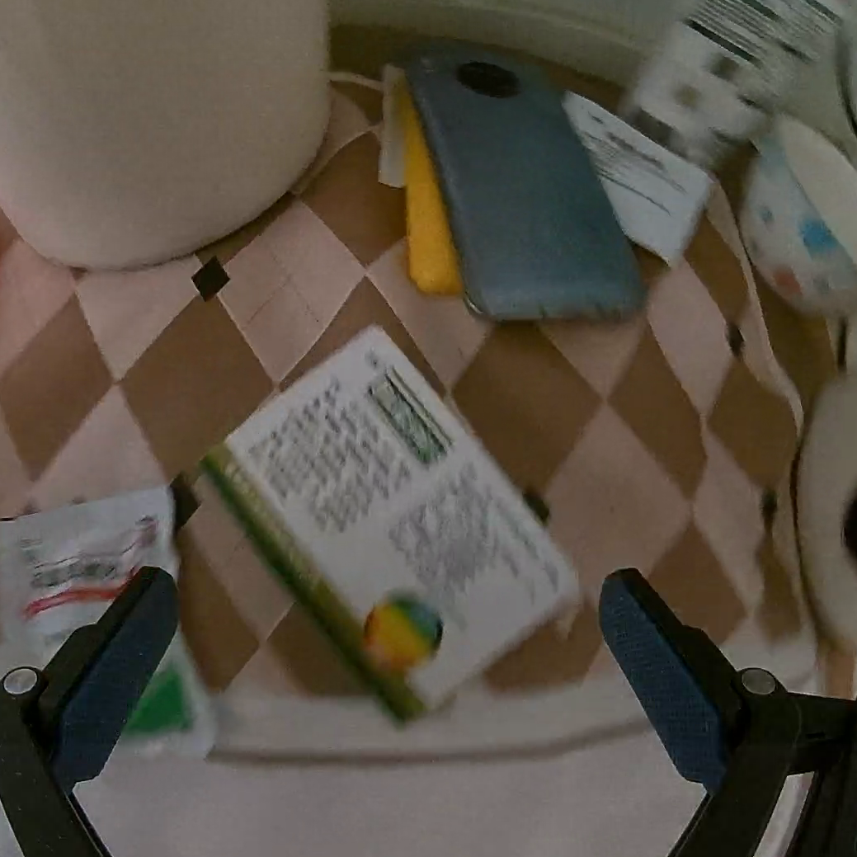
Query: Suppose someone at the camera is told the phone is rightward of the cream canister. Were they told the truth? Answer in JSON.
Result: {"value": "yes"}
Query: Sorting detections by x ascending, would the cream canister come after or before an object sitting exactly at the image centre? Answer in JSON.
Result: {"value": "before"}
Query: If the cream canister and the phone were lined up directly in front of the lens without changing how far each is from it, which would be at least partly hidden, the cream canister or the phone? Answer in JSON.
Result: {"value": "the phone"}
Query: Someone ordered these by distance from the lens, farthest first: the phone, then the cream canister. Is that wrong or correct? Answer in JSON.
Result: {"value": "correct"}
